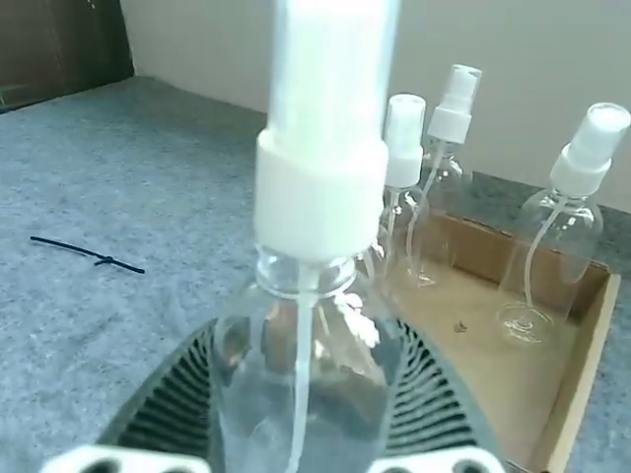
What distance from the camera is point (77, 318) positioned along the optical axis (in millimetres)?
284

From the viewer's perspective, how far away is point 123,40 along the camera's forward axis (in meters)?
0.673

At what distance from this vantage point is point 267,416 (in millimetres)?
97

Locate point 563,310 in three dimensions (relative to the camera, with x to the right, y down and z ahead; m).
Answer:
(0.144, 0.045, 0.271)

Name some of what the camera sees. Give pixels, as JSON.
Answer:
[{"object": "clear bottle", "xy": [307, 385]}]

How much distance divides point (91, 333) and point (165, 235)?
0.350 feet

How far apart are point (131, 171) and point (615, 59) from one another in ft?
1.455

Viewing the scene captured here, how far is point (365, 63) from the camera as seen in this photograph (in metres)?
0.072

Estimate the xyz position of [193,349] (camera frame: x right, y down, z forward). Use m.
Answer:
(-0.031, 0.026, 0.104)

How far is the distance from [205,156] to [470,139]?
279 millimetres

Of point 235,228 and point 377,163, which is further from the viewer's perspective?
point 235,228

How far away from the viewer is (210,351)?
0.104 meters

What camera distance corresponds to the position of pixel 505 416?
0.234m

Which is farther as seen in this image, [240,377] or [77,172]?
[77,172]

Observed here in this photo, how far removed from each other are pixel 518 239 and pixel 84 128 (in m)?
0.506

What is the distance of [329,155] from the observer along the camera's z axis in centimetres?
7.7

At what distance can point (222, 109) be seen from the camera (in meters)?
0.594

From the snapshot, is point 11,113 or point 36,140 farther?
point 11,113
